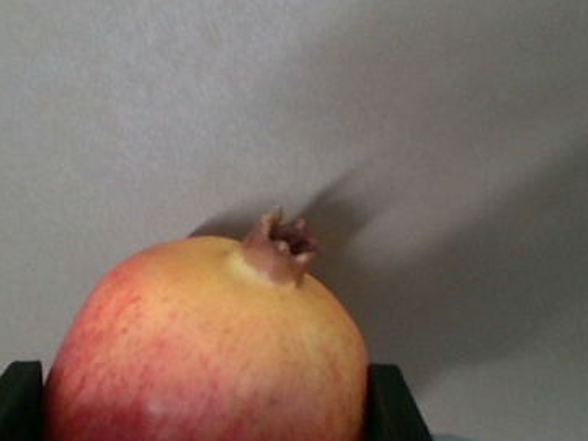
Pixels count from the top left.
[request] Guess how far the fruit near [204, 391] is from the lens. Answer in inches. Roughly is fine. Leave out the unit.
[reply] 5
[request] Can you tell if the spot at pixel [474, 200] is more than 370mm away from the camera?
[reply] no
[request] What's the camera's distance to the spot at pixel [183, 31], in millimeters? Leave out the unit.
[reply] 168
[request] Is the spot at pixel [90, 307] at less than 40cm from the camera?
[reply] yes
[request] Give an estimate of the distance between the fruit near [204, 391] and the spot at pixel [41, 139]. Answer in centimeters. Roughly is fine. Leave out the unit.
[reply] 10
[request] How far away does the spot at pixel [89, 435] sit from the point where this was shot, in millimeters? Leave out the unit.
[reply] 131
